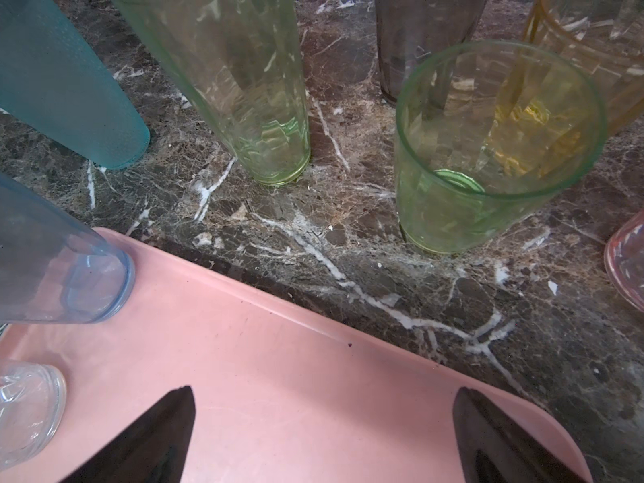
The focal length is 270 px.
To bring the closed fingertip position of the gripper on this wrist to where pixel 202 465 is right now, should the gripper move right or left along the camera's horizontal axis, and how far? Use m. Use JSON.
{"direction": "left", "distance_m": 0.074}

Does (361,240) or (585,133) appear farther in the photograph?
(361,240)

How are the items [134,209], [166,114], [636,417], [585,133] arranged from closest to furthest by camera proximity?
[585,133] < [636,417] < [134,209] < [166,114]

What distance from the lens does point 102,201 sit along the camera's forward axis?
0.259 m

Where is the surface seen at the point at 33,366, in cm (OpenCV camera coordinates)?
(-21.1, 8.5, 19.5)

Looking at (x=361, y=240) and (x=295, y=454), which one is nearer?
(x=295, y=454)

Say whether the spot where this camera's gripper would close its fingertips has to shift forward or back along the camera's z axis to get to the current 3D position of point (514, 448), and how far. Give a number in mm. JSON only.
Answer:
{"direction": "back", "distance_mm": 31}

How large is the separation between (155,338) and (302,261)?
12.1cm

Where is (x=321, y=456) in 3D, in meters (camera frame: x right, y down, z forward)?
(0.000, 0.119, 0.158)

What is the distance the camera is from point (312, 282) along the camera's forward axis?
7.85 inches

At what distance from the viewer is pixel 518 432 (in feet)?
0.219

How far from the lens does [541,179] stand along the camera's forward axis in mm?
136

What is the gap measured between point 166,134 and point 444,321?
0.979 ft

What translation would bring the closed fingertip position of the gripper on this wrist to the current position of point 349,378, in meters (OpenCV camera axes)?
(0.018, 0.028, 0.077)

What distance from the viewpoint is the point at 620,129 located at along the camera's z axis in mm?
157

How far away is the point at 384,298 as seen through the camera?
188 mm

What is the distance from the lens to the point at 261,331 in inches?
7.45

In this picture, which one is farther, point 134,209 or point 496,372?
point 134,209

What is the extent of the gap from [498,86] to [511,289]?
116mm

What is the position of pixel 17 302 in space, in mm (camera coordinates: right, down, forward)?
(-168, 31, 148)

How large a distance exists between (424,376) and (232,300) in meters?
0.138

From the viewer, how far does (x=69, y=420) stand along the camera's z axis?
187 mm

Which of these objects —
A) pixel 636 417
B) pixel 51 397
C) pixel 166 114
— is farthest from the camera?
pixel 166 114

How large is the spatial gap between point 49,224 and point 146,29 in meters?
0.117

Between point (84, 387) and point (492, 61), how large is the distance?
32.0 centimetres

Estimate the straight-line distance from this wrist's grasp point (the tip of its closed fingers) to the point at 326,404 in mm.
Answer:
86

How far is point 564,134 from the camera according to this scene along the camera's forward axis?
0.126 metres
